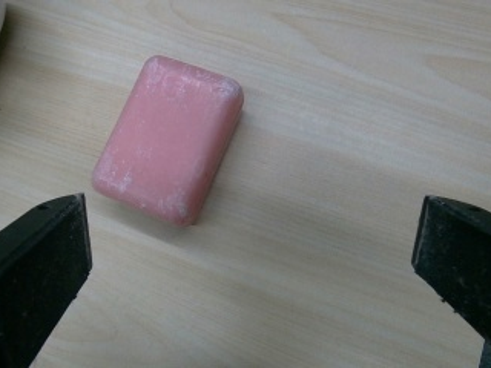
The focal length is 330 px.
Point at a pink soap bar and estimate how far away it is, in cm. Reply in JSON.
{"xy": [158, 164], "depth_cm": 15.5}
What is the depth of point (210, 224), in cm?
17.6
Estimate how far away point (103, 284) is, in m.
0.177
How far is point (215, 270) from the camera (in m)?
0.172
